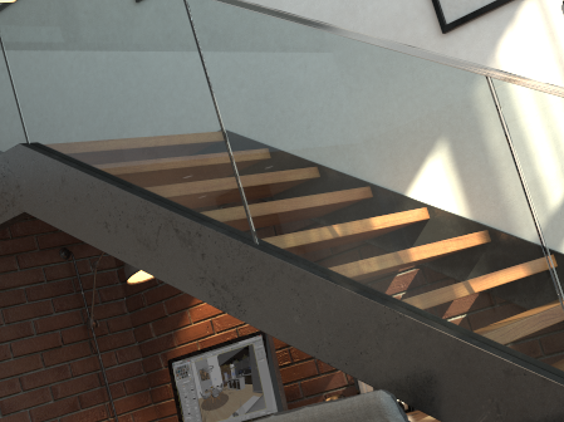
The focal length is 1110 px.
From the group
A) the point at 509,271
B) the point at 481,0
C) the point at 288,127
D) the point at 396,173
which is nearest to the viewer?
the point at 509,271

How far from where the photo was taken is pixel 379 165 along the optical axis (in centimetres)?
346

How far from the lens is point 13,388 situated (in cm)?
544

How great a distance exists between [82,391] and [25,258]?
2.39 ft

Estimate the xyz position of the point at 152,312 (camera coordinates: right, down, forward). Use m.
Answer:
(-0.68, 0.53, 5.95)

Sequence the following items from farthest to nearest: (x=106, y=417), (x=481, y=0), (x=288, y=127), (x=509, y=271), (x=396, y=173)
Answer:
1. (x=106, y=417)
2. (x=481, y=0)
3. (x=288, y=127)
4. (x=396, y=173)
5. (x=509, y=271)

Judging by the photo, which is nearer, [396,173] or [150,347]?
[396,173]

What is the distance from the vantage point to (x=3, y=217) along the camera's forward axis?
4.68 m

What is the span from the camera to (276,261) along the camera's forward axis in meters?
3.72

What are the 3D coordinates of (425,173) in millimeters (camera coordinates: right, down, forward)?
(433, -112, 3349)

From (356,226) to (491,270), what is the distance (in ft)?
1.65

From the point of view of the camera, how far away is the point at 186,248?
13.1ft

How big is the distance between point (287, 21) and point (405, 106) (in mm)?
540

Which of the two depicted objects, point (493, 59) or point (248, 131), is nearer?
point (248, 131)

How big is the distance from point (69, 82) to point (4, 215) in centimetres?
67

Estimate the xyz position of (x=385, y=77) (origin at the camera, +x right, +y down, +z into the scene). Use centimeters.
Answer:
(32, -41, 341)

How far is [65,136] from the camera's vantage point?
4.43 m

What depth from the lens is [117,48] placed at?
4184 millimetres

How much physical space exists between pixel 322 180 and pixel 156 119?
0.79m

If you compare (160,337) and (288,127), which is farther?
(160,337)

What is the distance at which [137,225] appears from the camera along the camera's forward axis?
415 centimetres

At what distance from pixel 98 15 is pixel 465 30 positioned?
148 cm

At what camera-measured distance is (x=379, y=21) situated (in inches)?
189
